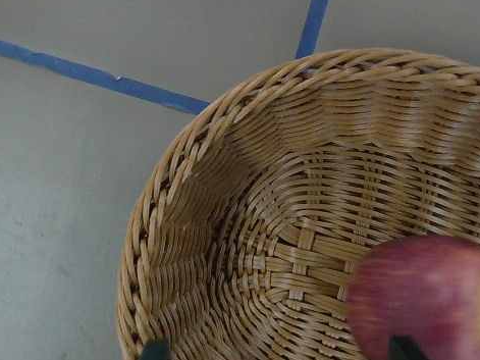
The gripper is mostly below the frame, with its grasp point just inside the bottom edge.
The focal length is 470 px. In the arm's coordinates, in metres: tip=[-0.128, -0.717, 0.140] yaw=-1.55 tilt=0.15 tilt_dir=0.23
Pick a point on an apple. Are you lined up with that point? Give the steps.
Apple: at (442, 290)
Spot straight below the gripper: (270, 291)
Offset right in the image ≈ 0.078 m
Offset up in the image ≈ 0.011 m
Image right, in the arm's axes = (cos(yaw), sin(yaw)) = (cos(-1.55), sin(-1.55)) = (0.021, -1.000)
Image up, in the arm's axes = (-sin(yaw), cos(yaw)) = (1.000, 0.021)
Move = offset right * image right + offset up * image up = 0.078 * (0.021, -1.000) + 0.011 * (1.000, 0.021) = (0.013, -0.078) m
Goal = tip + move = (-0.128, -0.717) + (0.013, -0.078) = (-0.115, -0.795) m
Distance to move = sqrt(0.013^2 + (-0.078)^2) = 0.079 m
Lined up (within 0.02 m)? 0.079 >= 0.02, so no
